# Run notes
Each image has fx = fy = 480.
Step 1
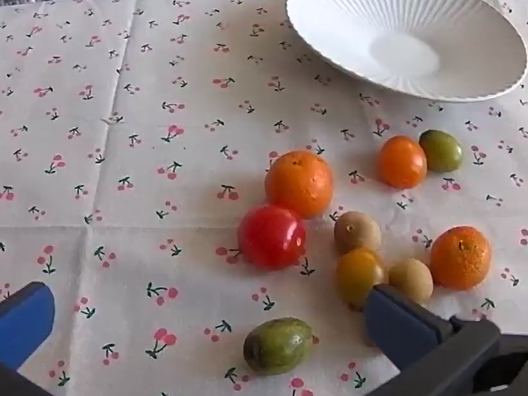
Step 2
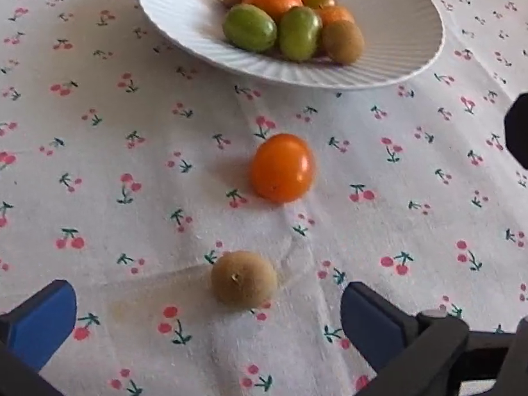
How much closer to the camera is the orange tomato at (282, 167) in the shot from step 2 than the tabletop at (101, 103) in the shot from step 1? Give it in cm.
14.0

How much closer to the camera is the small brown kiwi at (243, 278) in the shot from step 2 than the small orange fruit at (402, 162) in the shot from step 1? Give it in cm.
9.4

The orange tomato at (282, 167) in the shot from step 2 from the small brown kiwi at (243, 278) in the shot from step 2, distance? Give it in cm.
6.4

